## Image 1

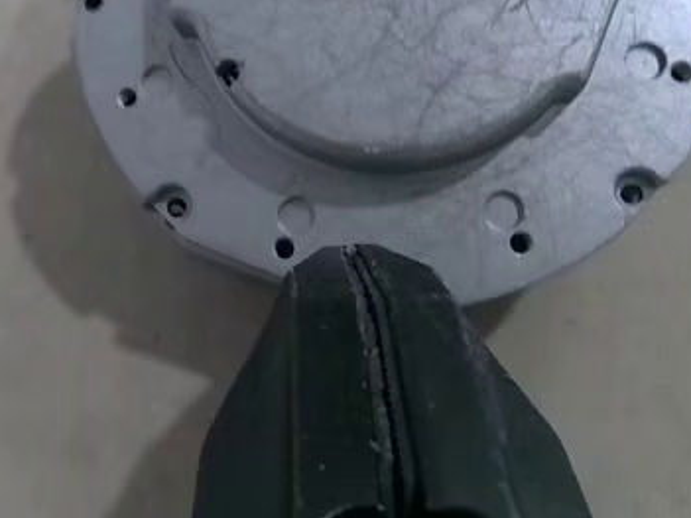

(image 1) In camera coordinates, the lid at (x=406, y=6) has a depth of 10.2 cm.
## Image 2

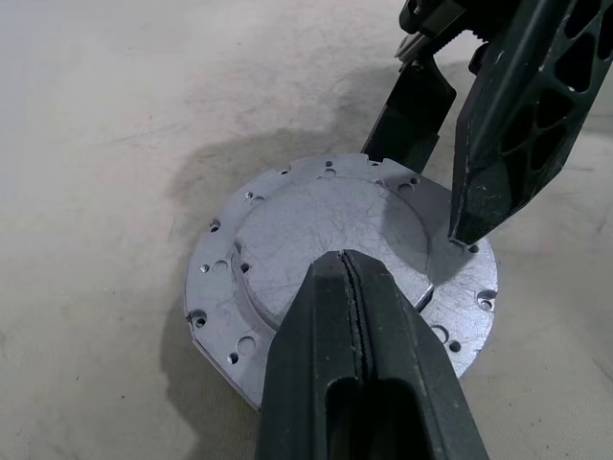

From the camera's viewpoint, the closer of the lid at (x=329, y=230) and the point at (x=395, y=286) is the point at (x=395, y=286).
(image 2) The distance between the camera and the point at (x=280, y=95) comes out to 20.9 cm.
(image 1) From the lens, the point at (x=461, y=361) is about 7.0 cm away.
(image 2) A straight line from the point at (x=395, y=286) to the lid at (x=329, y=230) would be 4.2 cm long.
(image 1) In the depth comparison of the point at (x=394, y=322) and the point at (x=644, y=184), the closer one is the point at (x=394, y=322).
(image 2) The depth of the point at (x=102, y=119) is 20.4 cm.
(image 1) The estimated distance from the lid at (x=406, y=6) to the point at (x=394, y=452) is 6.2 cm.
